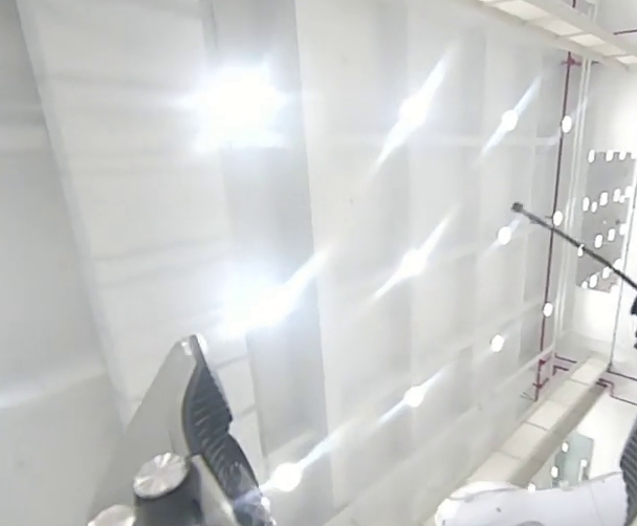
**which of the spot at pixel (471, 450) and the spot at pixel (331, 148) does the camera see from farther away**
spot at pixel (471, 450)

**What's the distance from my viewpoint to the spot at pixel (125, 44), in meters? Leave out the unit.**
4.69

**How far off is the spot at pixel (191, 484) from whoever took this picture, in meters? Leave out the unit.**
0.09

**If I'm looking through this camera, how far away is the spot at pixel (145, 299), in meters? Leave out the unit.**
4.99

